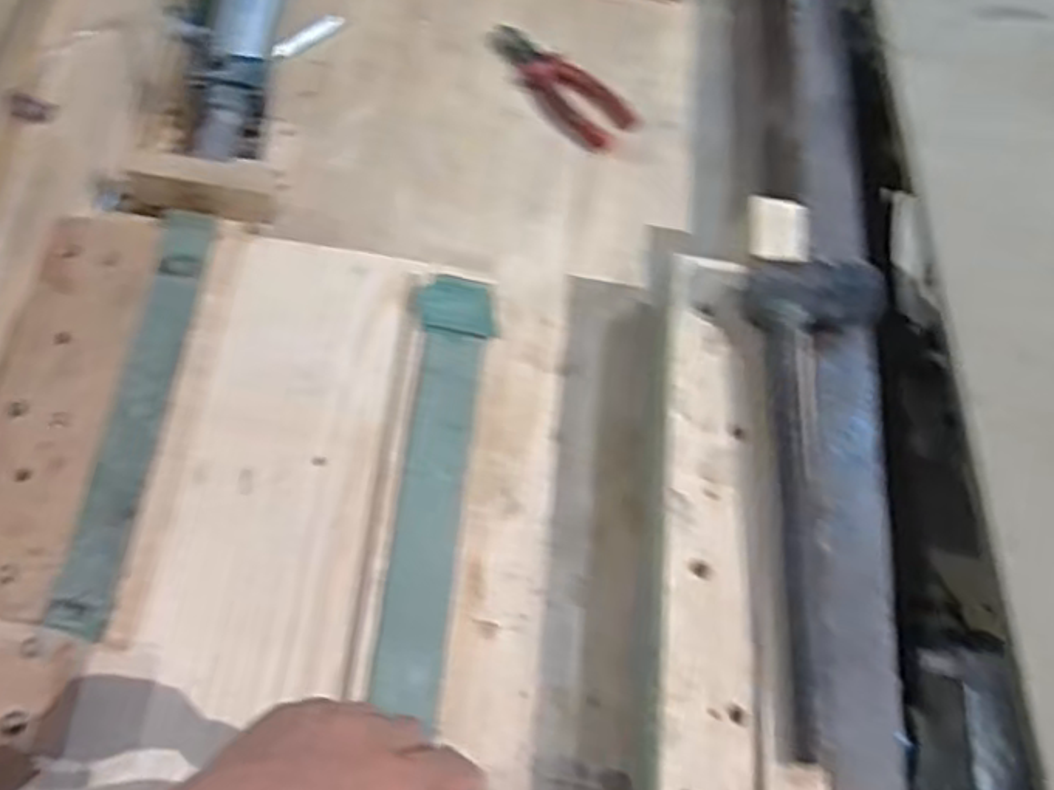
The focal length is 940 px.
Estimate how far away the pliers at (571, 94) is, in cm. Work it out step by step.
Opposite edges: (495, 28), (630, 133)
Real size across the view ~ 15.5 cm
Size in the image = sqrt((630 - 495)**2 + (133 - 28)**2) = 171 px
Depth = focal length * real size / size in the image = 940 * 15.5 / 171 = 85.2 cm
